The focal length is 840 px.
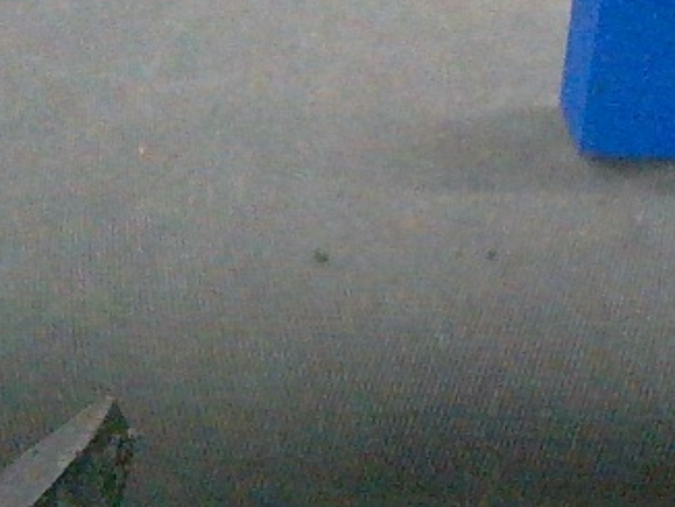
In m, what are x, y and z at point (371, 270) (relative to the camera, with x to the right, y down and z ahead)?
(0.010, 0.005, 0.227)

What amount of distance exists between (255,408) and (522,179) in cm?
12.0

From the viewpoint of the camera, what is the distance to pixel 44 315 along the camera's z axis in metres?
0.220

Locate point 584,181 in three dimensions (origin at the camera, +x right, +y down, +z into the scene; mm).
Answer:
(81, -24, 266)

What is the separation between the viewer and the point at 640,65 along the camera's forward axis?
0.852ft

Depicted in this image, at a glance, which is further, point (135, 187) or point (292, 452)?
point (135, 187)

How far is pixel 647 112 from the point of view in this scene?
0.268m

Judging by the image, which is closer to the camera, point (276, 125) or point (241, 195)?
point (241, 195)

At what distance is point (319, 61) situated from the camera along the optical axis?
1.213ft

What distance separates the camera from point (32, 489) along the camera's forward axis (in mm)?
84

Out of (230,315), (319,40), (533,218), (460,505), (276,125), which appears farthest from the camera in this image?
(319,40)

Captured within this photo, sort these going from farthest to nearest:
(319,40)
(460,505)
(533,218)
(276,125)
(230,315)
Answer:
1. (319,40)
2. (276,125)
3. (533,218)
4. (230,315)
5. (460,505)

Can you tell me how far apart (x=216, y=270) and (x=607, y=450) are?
0.111 metres

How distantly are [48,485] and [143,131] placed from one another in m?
0.234

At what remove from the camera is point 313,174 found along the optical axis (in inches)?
10.76

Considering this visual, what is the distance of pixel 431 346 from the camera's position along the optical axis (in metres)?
0.206

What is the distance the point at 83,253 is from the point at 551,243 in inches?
5.14

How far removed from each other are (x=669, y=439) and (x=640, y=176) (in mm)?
110

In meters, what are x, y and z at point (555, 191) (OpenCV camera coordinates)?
(0.069, -0.020, 0.260)

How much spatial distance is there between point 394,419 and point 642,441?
0.057 meters

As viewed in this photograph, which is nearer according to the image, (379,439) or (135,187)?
(379,439)

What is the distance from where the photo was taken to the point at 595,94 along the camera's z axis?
0.267 metres

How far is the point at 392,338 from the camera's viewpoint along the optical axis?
8.18 inches
